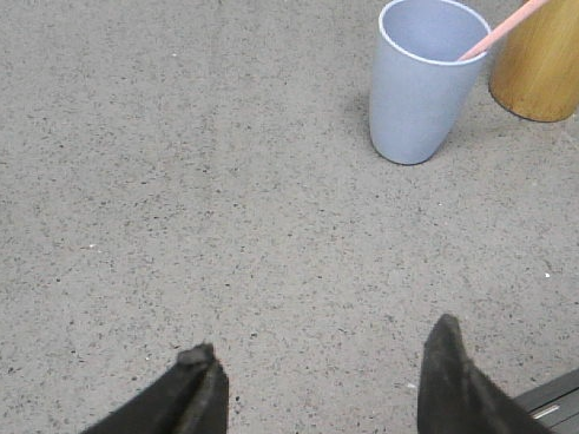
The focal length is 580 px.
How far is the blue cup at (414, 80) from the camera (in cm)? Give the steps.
Physical size: about 6.7 cm
Edges: (373, 75), (470, 87)
Size in pixels = sqrt((470 - 373)^2 + (87 - 75)^2) = 98 px
Depth = focal length * physical size / size in pixels = 580 * 6.7 / 98 = 39.7 cm
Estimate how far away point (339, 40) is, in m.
0.546
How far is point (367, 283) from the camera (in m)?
0.391
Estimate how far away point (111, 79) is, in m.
0.482
